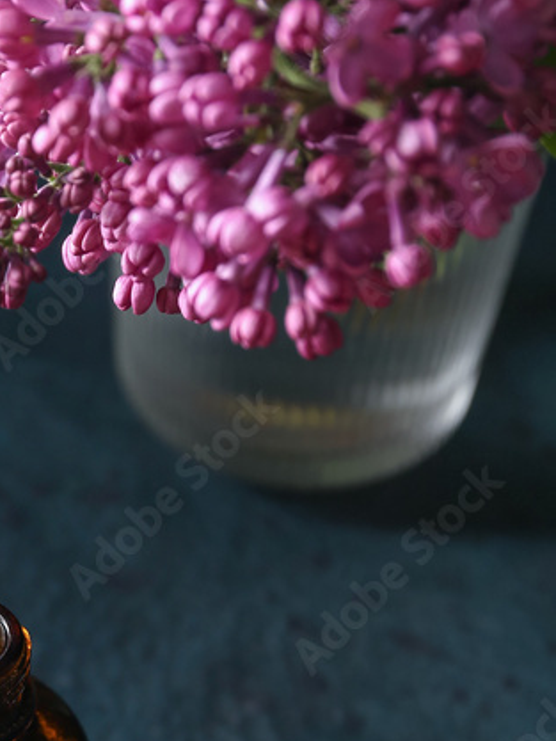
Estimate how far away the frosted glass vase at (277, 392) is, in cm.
45.1
